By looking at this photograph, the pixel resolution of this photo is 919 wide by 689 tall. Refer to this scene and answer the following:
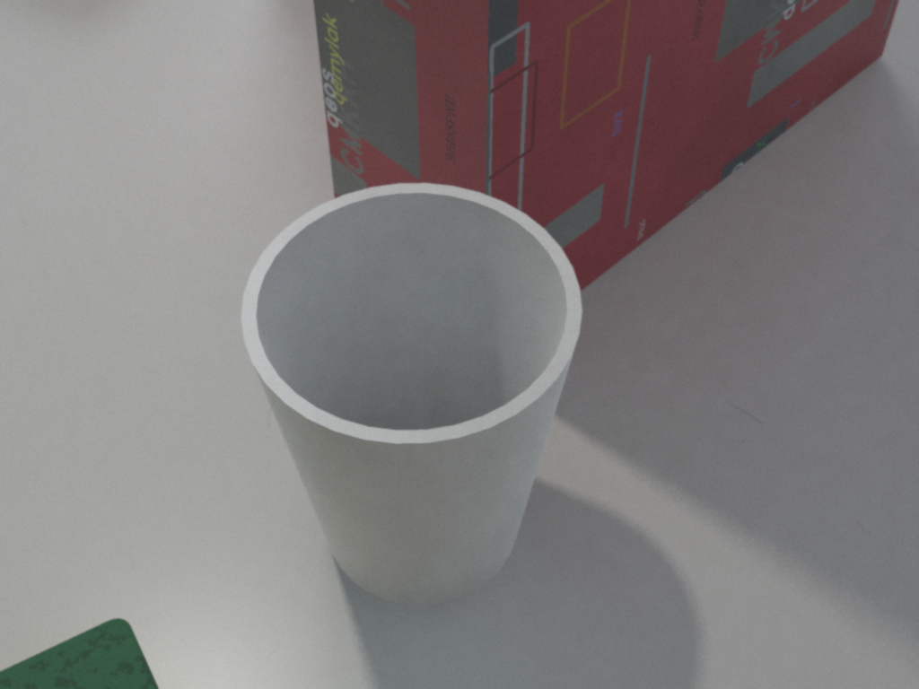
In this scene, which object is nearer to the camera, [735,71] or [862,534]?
[862,534]

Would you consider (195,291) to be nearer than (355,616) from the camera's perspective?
No

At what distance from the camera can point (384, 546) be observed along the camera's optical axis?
11.60 inches

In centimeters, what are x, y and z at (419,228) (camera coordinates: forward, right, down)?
(29.9, -0.9, -2.6)

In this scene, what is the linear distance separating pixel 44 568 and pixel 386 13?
0.516 ft

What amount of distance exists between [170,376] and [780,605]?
6.70 inches

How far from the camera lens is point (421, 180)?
1.093 ft

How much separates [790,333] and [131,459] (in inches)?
7.18

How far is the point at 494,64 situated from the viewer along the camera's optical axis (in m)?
0.286

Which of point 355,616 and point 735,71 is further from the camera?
point 735,71

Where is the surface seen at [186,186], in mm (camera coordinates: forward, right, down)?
(412, -84, -49)

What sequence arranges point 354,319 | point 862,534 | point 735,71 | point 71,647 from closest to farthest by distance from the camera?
point 71,647 < point 354,319 < point 862,534 < point 735,71

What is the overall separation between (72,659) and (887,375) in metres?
0.223

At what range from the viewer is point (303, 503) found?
0.341m

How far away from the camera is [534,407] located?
260mm

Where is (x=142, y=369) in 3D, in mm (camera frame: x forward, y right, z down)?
(368, -87, 7)

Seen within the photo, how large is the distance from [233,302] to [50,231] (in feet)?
0.209

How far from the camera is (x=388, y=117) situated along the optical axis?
328 mm

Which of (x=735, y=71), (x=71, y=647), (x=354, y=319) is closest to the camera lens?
(x=71, y=647)

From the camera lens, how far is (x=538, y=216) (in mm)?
340

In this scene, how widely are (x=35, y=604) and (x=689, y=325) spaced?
7.38 inches

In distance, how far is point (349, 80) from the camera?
0.331 metres

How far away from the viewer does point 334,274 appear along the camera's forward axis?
0.300 m
